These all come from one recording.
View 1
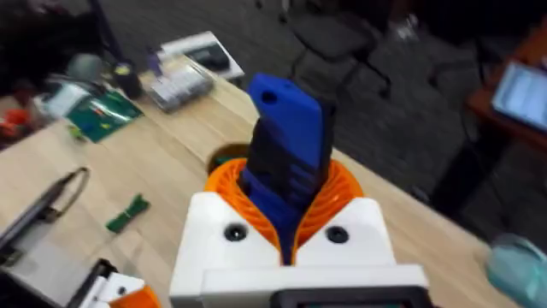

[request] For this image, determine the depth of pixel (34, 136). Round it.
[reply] 92 cm
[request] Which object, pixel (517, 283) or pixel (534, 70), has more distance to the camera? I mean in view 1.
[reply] pixel (534, 70)
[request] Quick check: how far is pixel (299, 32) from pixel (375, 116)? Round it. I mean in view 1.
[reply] 84 cm
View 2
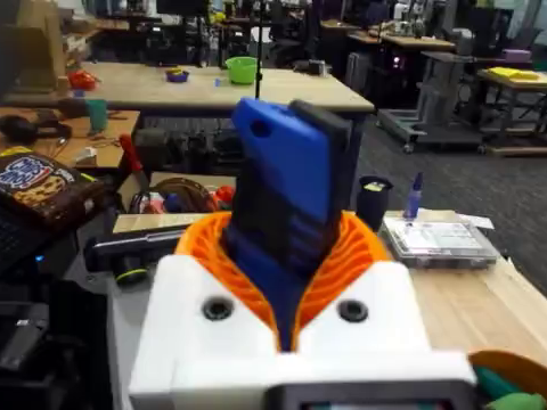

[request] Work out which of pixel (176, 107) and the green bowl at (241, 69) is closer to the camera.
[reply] pixel (176, 107)
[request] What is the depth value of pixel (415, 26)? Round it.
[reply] 567 cm
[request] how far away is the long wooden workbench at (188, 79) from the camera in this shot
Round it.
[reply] 315 cm
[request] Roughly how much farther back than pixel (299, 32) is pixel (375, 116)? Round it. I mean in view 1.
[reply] 31 cm
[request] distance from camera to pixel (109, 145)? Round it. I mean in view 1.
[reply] 89 cm
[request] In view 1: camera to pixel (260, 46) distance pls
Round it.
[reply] 304 cm
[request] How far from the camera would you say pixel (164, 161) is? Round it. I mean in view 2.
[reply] 349 cm
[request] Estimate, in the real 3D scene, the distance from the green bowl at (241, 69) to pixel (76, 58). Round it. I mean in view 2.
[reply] 117 cm
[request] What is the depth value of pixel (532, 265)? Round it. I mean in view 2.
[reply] 288 cm
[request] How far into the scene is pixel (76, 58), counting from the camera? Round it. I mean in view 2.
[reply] 294 cm
